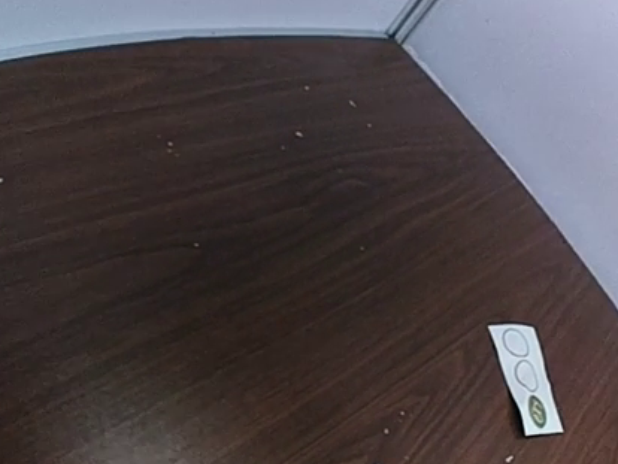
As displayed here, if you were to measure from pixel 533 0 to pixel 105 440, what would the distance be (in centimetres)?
74.1

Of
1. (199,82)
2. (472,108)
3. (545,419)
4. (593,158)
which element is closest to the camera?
(545,419)

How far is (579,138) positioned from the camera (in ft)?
2.107

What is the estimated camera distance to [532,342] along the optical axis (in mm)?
465

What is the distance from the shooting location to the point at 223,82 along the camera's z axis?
0.490 metres

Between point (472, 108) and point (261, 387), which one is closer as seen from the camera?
point (261, 387)

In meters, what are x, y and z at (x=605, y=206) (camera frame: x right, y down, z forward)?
(0.424, -0.045, 0.637)

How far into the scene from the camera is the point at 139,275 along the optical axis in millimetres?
327

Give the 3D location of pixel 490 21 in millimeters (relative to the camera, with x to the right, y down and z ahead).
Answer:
(267, -330, 695)

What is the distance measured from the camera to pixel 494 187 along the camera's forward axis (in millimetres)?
617

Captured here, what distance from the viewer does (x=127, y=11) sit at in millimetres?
464

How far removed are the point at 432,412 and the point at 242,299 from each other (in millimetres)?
169

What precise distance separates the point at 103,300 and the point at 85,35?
0.970 feet

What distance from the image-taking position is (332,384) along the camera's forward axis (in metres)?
0.341

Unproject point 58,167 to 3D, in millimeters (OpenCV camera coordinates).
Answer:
(-187, -50, 346)

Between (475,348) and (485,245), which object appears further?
(485,245)

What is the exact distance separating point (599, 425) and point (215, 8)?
0.629 meters

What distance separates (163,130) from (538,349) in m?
0.414

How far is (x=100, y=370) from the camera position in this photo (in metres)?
0.277

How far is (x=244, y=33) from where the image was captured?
579 millimetres

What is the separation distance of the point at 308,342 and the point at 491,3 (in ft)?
1.999

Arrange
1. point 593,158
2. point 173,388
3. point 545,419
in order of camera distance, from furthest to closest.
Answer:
point 593,158, point 545,419, point 173,388
